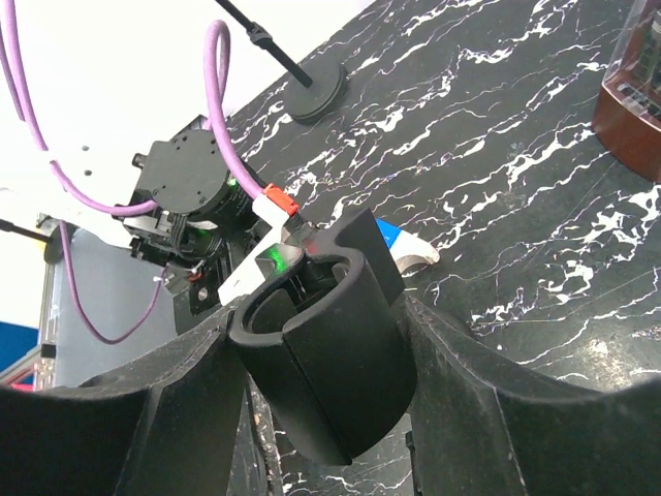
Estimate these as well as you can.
In the comparison between pixel 76,106 and the black microphone at 331,382, the closer to the camera is the black microphone at 331,382.
The distance of the black microphone at 331,382 from pixel 170,287 is about 25.7 in.
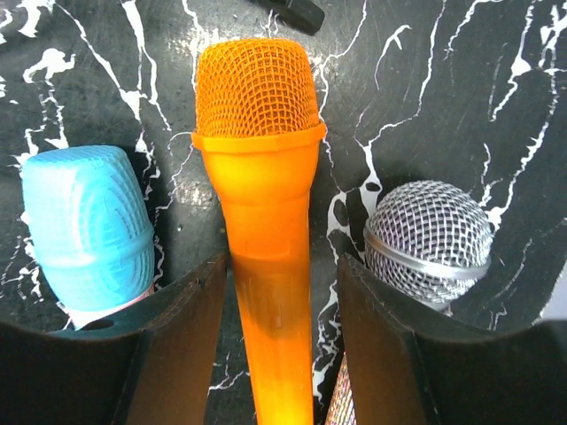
In the comparison between pixel 411,380 and the orange microphone at 265,178, the closer to the camera is pixel 411,380.
The distance of pixel 411,380 from the orange microphone at 265,178 is about 3.0 in.
